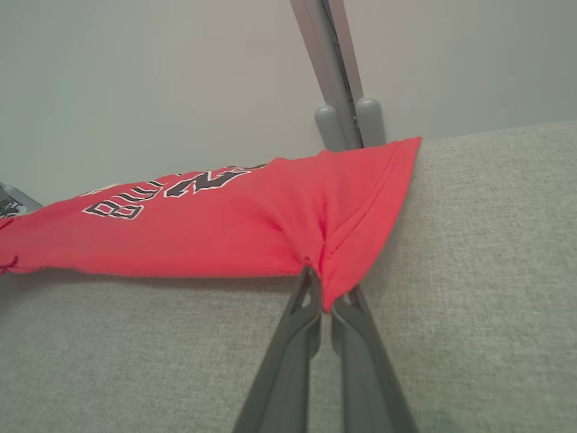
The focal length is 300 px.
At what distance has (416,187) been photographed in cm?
17.6

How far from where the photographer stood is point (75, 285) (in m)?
0.245

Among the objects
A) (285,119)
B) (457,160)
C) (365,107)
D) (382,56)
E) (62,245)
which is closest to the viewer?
(457,160)

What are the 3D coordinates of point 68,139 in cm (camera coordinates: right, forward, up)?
(-48.4, 71.6, 16.7)

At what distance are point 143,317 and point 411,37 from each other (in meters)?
0.442

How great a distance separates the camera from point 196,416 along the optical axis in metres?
0.128

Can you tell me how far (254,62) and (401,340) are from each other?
1.552 ft

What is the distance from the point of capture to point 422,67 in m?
0.418

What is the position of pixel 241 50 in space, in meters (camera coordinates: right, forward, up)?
(-0.068, 0.470, 0.246)

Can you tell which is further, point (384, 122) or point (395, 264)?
point (384, 122)

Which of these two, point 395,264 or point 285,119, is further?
point 285,119

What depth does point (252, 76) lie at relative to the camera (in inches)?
19.64

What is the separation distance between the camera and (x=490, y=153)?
0.177 meters

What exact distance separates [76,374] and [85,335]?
2.6 centimetres

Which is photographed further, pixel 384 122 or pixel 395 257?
pixel 384 122

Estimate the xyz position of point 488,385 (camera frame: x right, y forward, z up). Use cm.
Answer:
(6.9, 9.2, -5.9)

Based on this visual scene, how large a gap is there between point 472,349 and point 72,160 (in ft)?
2.979

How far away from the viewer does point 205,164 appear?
2.238 feet

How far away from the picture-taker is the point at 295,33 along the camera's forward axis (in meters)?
0.434

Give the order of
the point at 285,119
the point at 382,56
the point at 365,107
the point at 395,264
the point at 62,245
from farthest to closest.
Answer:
1. the point at 285,119
2. the point at 365,107
3. the point at 382,56
4. the point at 62,245
5. the point at 395,264

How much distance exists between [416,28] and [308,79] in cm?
16.8

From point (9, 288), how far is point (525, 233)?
400 millimetres

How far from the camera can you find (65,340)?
0.203 meters
